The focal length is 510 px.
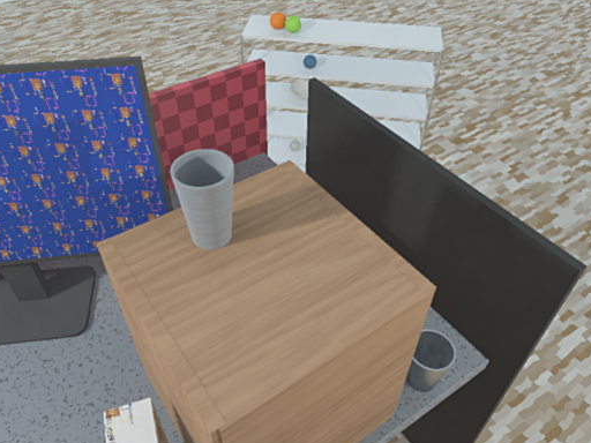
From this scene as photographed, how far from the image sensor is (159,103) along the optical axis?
1082mm

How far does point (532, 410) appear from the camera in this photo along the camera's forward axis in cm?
177.0

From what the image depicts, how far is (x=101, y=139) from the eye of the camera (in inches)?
29.53

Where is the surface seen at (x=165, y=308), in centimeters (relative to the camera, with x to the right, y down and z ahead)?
(-15.1, 10.1, 59.1)

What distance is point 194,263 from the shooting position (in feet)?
2.102

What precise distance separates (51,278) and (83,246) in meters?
0.194

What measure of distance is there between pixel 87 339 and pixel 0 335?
0.158 m

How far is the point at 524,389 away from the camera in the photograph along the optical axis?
1.824 m

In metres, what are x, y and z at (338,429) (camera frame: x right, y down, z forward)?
(0.060, 0.290, 0.715)

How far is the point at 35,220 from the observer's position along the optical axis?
83.9cm

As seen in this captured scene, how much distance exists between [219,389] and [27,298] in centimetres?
63.9

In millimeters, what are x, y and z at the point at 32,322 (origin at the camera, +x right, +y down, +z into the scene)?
(-494, 190, 953)

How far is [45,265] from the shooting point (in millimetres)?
1065

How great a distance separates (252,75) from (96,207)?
0.519 m

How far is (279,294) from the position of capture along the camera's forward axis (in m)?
0.608

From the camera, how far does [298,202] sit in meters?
0.724
